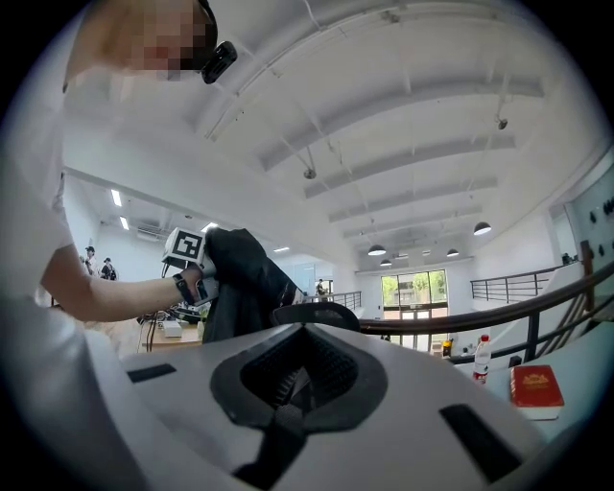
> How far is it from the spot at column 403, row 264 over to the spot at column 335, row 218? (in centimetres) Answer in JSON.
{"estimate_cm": 377}
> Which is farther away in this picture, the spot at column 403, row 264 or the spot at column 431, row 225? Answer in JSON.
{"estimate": "spot at column 403, row 264"}
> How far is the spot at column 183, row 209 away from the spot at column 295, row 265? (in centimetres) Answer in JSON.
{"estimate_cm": 543}
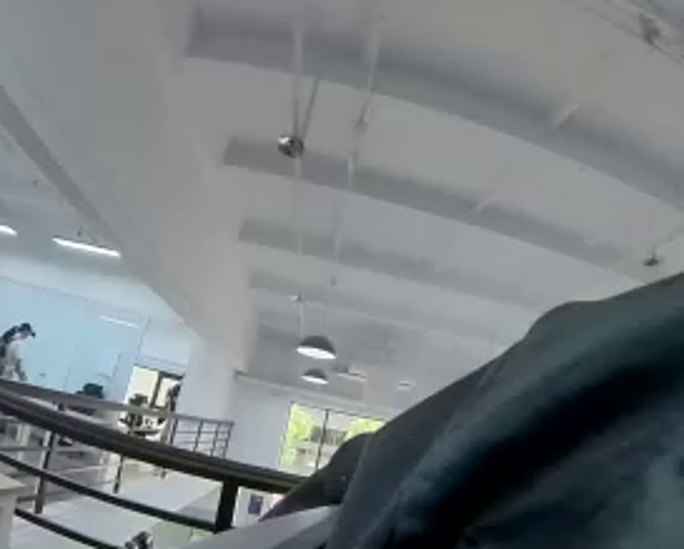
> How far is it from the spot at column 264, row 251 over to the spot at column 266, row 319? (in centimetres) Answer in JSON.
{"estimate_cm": 188}
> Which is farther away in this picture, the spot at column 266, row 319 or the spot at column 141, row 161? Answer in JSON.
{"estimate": "spot at column 266, row 319"}
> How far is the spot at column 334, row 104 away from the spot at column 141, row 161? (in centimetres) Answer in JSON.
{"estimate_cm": 162}
